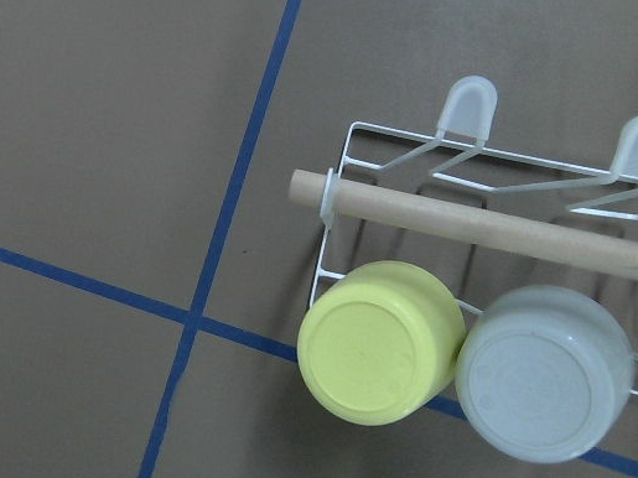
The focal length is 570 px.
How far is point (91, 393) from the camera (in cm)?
41.1
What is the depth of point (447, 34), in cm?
39.3
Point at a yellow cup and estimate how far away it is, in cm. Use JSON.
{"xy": [380, 339], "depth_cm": 23.1}
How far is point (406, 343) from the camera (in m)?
0.226
